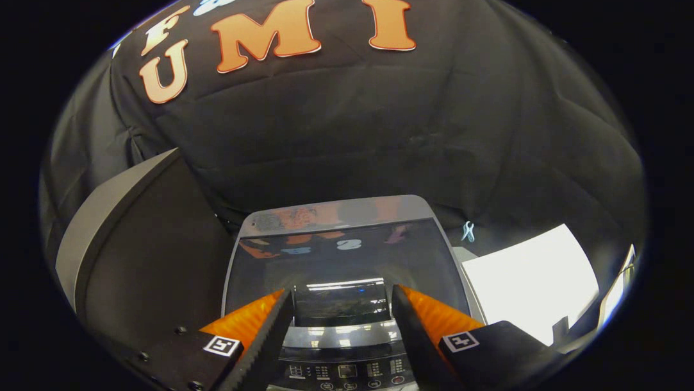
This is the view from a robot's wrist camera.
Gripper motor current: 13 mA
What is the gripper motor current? The gripper motor current is 13 mA.
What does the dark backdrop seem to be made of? Black fabric
Which is closer to where the photo was taken from, the spot at (260, 352) or the spot at (395, 94)? The spot at (260, 352)
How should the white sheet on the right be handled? Grip it gently by an edge so it doesn't crease or tear.
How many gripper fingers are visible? Two
Figure out whether the small pale blue clip at (468, 230) or the spot at (171, 259) is nearer the camera. The spot at (171, 259)
